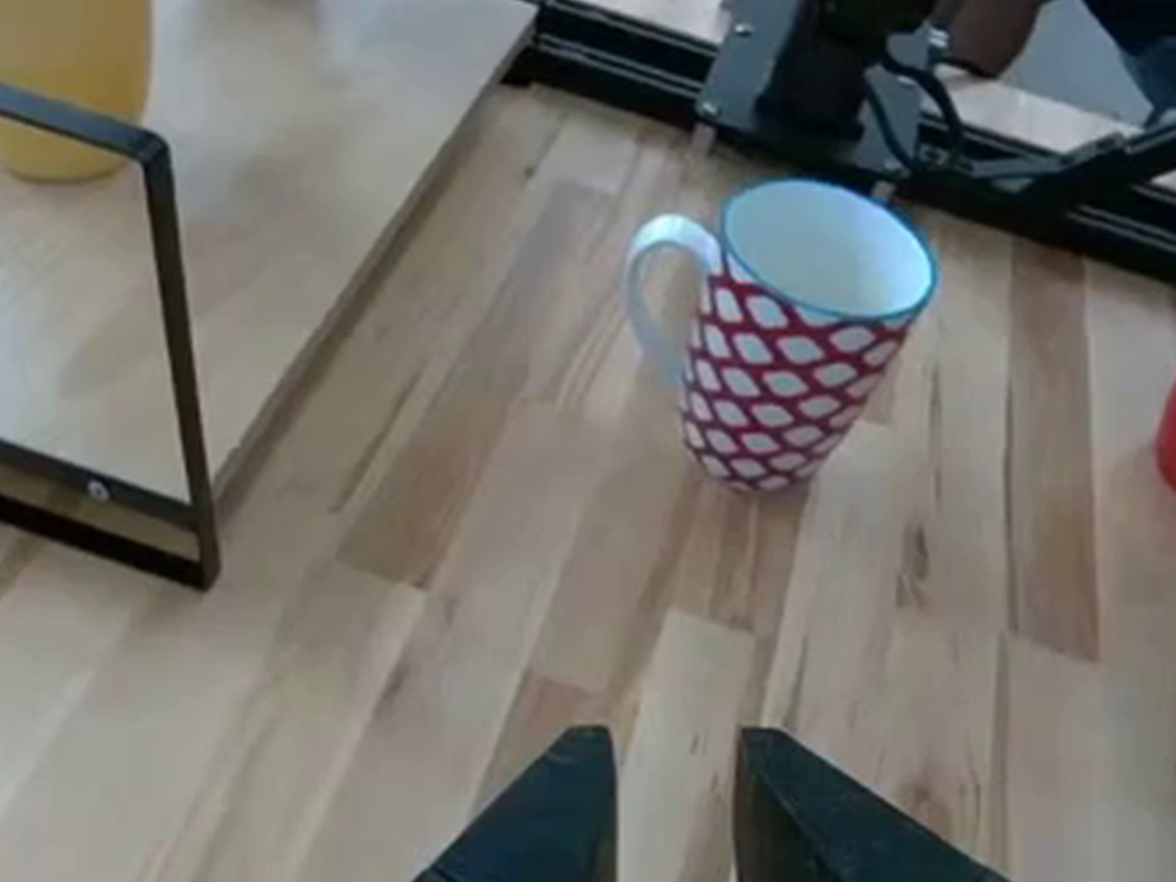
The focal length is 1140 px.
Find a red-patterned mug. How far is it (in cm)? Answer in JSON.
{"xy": [813, 260], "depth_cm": 45.1}
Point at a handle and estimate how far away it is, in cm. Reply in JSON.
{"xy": [666, 229], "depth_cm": 43.9}
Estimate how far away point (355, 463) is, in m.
0.46
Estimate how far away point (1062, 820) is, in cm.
41.4
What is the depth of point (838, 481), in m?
0.50
